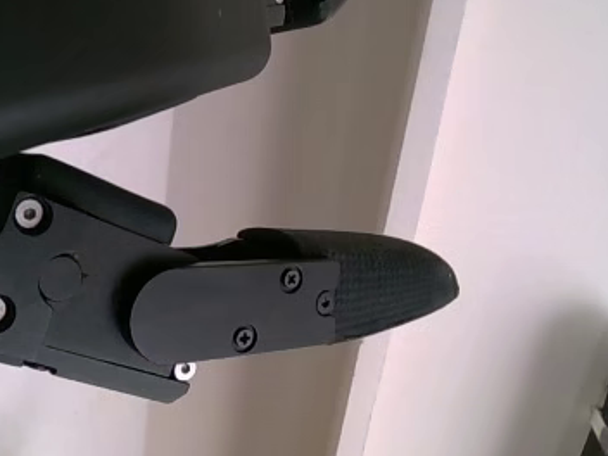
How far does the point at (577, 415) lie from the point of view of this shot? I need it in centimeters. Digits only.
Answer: 23.5
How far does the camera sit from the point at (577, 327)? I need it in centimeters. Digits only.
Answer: 22.4
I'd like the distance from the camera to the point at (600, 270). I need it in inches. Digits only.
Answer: 8.6
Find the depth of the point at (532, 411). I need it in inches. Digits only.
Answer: 9.2
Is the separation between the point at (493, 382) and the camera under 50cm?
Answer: Yes
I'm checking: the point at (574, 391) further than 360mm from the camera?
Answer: No
